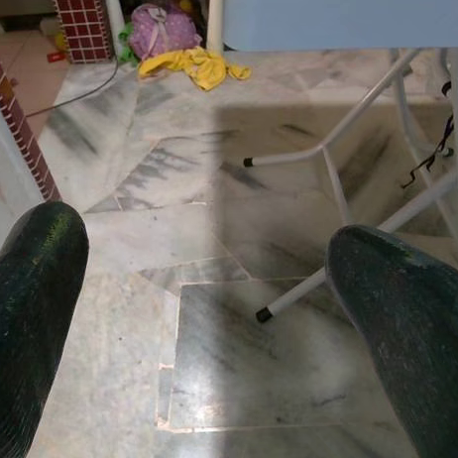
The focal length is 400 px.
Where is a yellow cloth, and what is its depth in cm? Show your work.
Pixel: (206, 66)
Opposite edges: (151, 58), (246, 78)
Apparent span = √((246 - 151)² + (78 - 58)²) = 97 px
Real span ≈ 36.4 cm
Depth = focal length × real span / apparent span = 400 × 36.4 / 97 = 150.1 cm
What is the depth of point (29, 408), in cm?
6.8
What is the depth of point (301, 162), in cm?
117.2
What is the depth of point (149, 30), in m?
1.50
